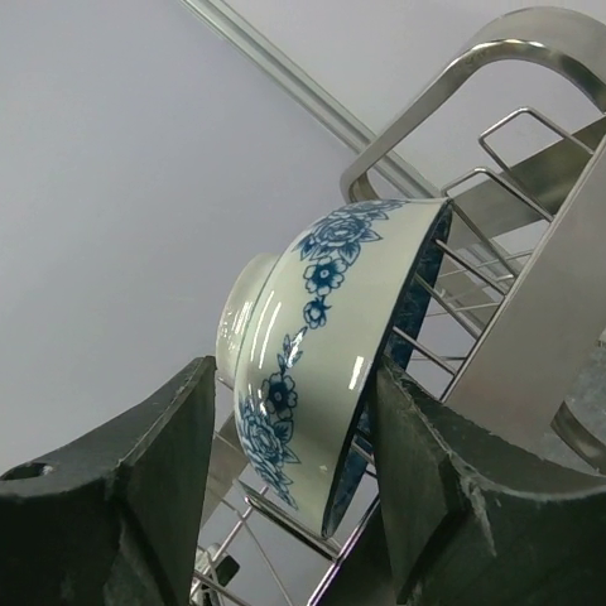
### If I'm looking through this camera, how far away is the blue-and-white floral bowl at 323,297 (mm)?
Roughly 145 millimetres.

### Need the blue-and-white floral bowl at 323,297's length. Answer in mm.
Somewhere around 87 millimetres.

